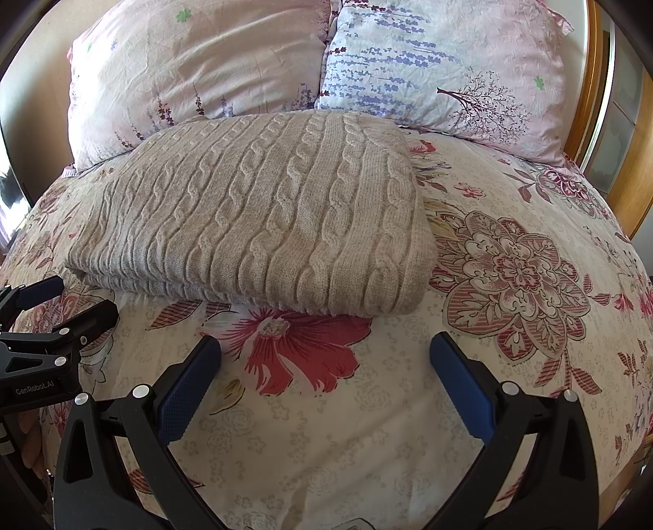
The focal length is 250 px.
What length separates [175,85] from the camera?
0.743 ft

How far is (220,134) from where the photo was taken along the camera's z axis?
0.156m

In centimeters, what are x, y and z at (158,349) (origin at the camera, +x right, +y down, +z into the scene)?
(-8.8, 4.5, 10.5)

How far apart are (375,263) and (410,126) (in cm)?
28.5

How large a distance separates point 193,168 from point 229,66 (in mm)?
226

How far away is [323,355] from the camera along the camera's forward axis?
106mm

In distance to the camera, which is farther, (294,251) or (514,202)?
(514,202)

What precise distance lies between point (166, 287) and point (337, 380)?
99 mm

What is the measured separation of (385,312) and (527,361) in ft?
0.300

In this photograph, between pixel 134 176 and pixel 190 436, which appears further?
pixel 134 176

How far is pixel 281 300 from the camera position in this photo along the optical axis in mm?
101

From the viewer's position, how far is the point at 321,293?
0.093m

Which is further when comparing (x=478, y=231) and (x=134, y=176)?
(x=478, y=231)

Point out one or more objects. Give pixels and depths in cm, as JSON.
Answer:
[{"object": "bedspread", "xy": [531, 285], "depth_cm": 12.5}]

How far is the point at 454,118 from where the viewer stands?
0.816 ft

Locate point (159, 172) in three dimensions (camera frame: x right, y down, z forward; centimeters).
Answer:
(-10.9, -6.1, 13.0)

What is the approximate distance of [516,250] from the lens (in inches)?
5.83

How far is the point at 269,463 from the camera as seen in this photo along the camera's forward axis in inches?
2.91
